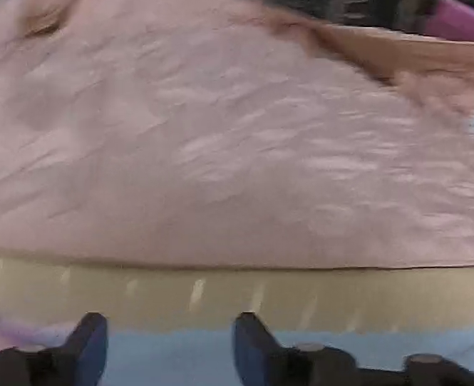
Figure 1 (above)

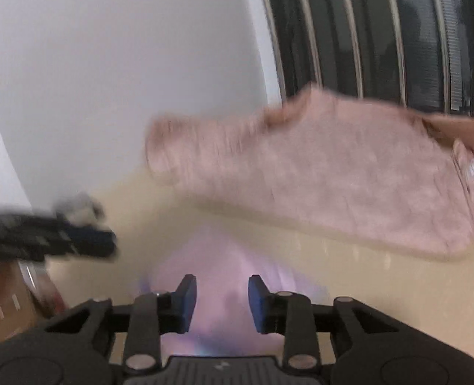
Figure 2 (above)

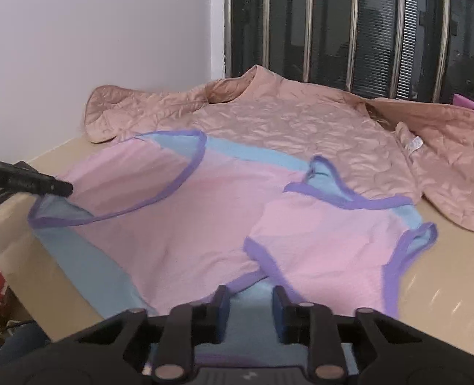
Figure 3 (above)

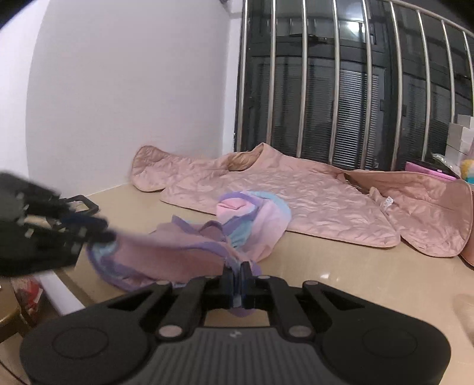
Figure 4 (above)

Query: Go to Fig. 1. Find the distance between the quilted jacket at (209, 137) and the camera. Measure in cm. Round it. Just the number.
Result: 42
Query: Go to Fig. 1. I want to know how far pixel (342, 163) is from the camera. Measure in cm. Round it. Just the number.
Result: 44
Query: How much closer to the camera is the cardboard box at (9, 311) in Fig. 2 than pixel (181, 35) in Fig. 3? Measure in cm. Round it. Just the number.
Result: 28
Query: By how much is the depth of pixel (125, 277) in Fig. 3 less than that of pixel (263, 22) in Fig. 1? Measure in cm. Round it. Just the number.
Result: 58
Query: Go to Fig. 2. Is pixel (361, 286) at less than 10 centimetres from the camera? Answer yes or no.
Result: No.
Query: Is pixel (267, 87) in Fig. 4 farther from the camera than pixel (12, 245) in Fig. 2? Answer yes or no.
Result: Yes.
